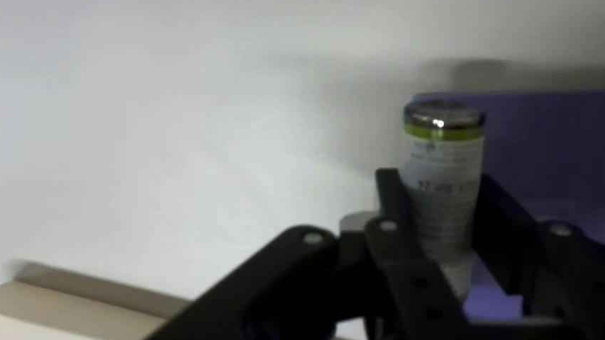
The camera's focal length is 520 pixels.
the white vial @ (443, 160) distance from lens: 14.6 cm
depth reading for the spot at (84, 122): 22.2 cm
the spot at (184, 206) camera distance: 22.1 cm
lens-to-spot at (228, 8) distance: 19.7 cm
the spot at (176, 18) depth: 20.3 cm
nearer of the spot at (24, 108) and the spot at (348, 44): the spot at (348, 44)
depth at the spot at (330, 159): 20.2 cm
